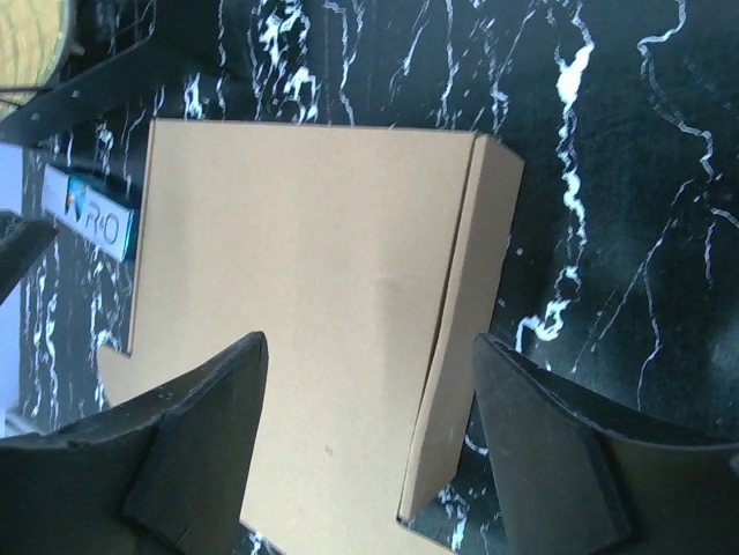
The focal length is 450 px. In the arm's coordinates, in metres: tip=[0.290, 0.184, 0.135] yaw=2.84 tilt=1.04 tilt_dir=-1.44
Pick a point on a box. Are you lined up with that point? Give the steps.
Box: at (352, 243)
Where the gripper would land if lowered vertically: (452, 328)
Offset right in the picture ≈ -0.051 m
Offset up in the picture ≈ 0.041 m
Picture right, in the arm's axes = (cos(yaw), sin(yaw)) = (cos(2.84), sin(2.84)) = (-0.955, 0.297)
Picture up, in the arm's axes = (-sin(yaw), cos(yaw)) = (-0.297, -0.955)
Move = offset right × picture right + offset up × picture up = -0.051 × (-0.955, 0.297) + 0.041 × (-0.297, -0.955) = (0.037, -0.054) m
Goal = tip + move = (0.290, 0.184) + (0.037, -0.054) = (0.327, 0.130) m
Length of the move = √(0.037² + (-0.054)²) = 0.065 m
Lined up (within 0.02 m)? 0.065 ≥ 0.02, so no
